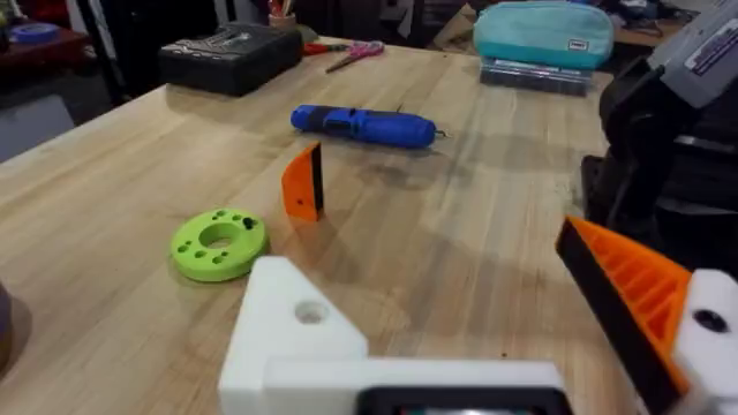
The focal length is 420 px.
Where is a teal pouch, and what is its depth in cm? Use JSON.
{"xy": [557, 34], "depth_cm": 72.5}
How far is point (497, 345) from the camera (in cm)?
33.1
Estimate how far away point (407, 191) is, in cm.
49.7
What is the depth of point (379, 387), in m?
0.102
